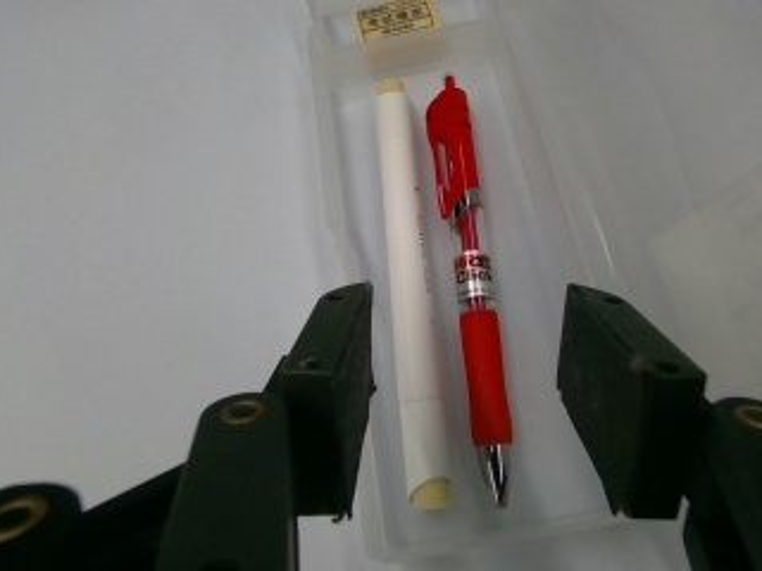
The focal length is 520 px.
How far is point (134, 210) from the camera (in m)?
0.193
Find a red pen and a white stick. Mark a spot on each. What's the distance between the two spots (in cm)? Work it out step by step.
Red pen: pixel (475, 296), depth ≈ 15.6 cm
White stick: pixel (410, 296), depth ≈ 16.3 cm
Offset in the image plane ≈ 1.9 cm
Depth offset = 16.3 - 15.6 = 0.7 cm
Total distance = √(offset in the image plane² + depth offset²) = √(1.9² + 0.7²) = 2.0 cm
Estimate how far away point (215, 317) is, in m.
0.173
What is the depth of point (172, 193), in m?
0.194
